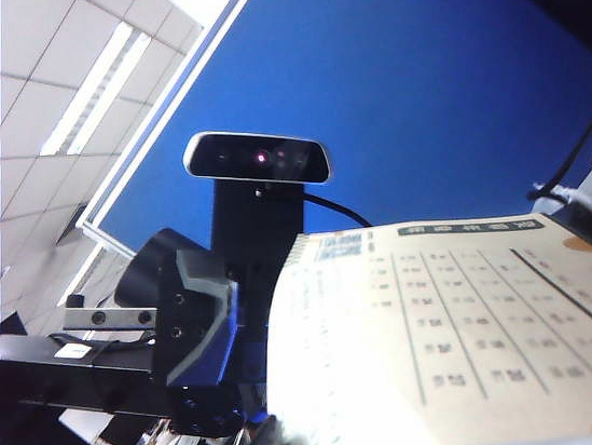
* **sideways alignment to the webcam:** Left 62 millimetres.
* **gripper advance to level with the webcam:** 171 millimetres.
